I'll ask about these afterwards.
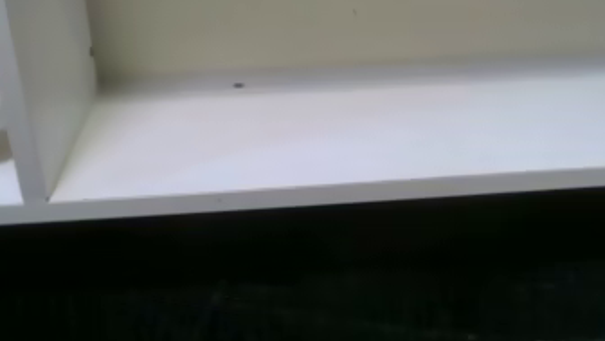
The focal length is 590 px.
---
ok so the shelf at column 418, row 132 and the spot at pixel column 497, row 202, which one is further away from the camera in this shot spot at pixel column 497, row 202
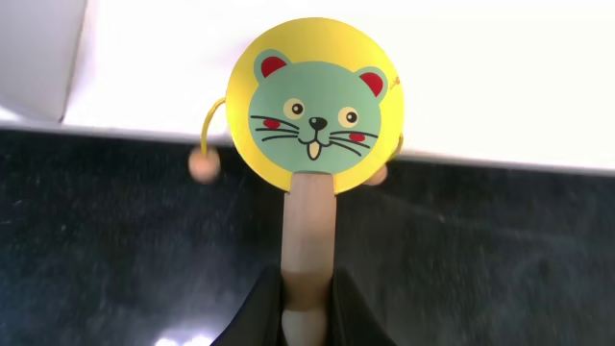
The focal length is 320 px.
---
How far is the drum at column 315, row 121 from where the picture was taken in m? 0.094
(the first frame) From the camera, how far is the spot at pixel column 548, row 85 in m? 0.459
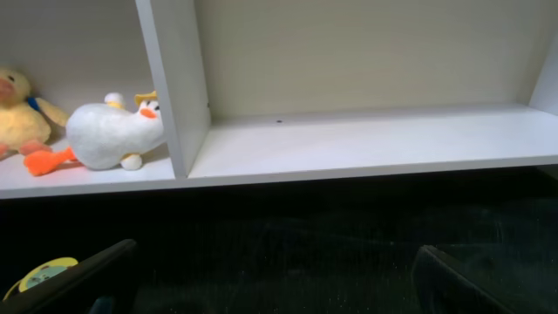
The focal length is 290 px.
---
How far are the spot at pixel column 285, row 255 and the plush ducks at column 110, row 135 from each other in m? 0.238
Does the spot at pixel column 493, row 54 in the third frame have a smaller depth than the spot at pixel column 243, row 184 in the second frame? No.
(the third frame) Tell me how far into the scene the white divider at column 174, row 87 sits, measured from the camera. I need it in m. 0.293
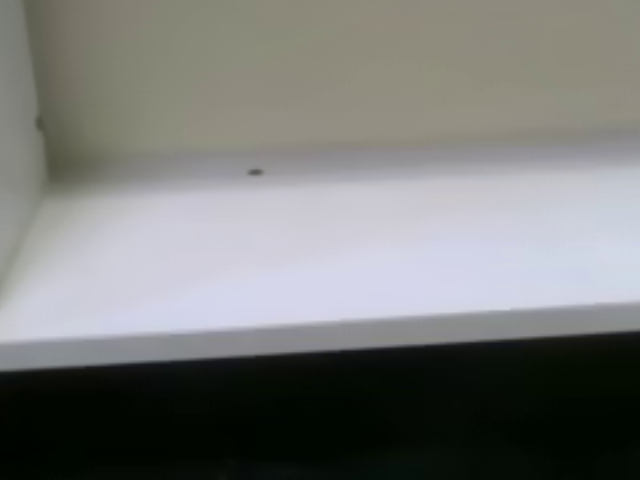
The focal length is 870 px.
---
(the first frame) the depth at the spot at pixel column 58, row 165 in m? 0.321
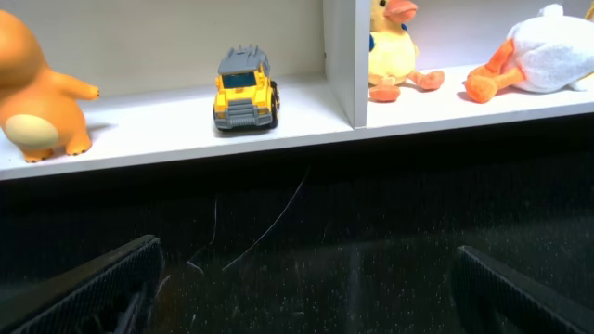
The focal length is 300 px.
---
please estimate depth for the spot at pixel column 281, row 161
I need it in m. 0.432
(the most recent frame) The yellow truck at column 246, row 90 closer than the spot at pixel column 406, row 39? Yes.
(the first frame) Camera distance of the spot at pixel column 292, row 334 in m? 0.348
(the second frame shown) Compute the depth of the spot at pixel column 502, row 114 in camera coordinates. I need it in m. 0.174
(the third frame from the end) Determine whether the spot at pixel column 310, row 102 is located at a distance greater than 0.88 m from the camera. No.
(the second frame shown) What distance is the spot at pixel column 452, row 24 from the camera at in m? 0.178
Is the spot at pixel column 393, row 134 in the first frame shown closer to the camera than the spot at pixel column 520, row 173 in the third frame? Yes.
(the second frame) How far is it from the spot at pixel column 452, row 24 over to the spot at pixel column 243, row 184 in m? 0.167
